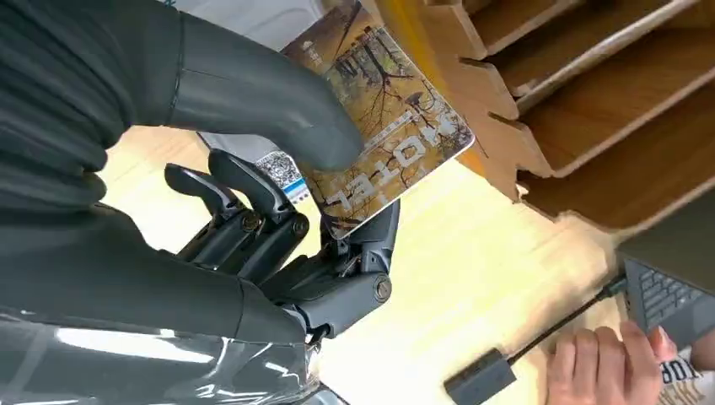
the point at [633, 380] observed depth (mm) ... 324
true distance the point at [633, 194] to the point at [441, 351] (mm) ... 266
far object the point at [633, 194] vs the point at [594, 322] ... point at [594, 322]
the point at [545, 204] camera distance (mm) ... 166
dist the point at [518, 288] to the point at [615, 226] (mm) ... 234
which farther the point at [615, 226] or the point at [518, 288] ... point at [518, 288]
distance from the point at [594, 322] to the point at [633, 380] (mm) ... 91
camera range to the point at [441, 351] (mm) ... 365
